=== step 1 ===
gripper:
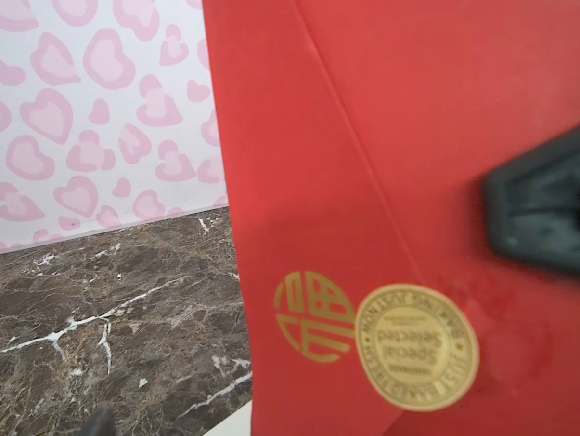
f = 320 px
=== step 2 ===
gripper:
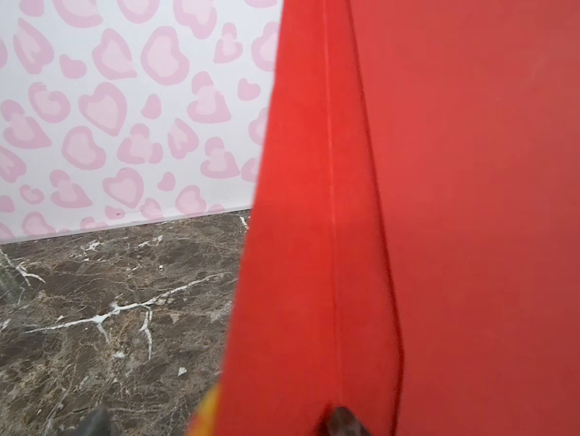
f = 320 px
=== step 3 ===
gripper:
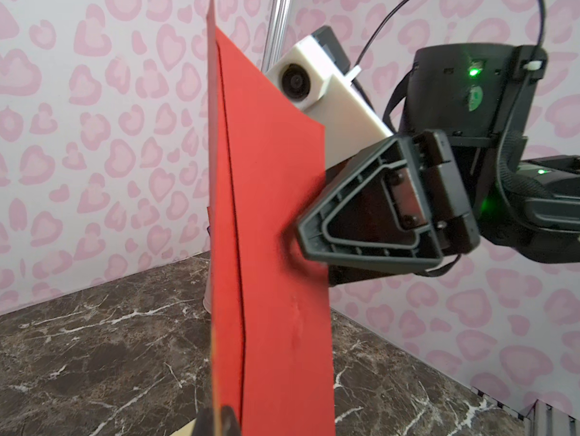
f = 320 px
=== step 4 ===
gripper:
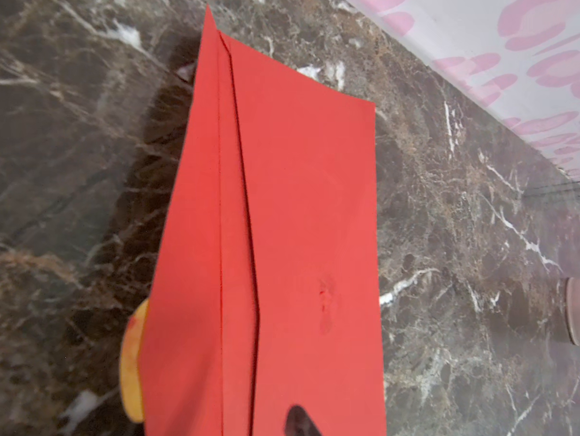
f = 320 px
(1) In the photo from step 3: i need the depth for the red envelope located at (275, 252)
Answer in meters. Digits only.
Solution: 0.117
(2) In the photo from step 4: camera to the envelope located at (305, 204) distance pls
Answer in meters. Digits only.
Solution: 0.153
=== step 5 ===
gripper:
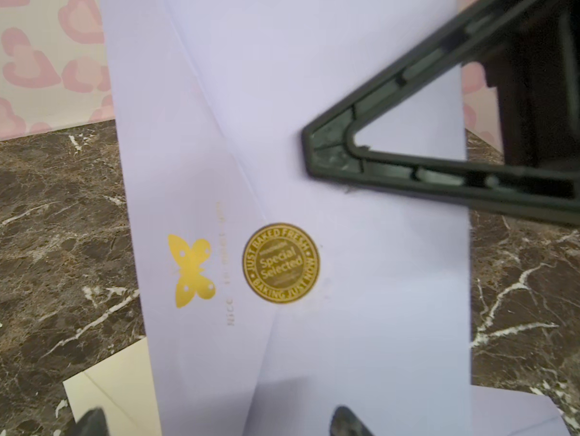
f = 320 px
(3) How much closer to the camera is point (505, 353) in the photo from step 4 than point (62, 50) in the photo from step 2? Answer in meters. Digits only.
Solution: 0.062
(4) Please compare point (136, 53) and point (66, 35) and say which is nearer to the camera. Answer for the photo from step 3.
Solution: point (66, 35)
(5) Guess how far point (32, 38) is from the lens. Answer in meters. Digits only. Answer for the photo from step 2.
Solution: 0.390
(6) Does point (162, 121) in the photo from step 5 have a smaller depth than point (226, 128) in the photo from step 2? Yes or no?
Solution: yes
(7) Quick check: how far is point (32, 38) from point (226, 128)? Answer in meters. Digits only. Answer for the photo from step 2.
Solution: 0.296
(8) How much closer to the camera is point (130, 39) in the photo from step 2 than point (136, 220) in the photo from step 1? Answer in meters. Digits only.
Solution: 0.124
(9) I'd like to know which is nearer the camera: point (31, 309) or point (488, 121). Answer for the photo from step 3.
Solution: point (488, 121)
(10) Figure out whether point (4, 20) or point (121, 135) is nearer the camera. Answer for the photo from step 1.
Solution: point (4, 20)
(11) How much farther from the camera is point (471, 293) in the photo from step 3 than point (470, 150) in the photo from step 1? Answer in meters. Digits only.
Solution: 0.651
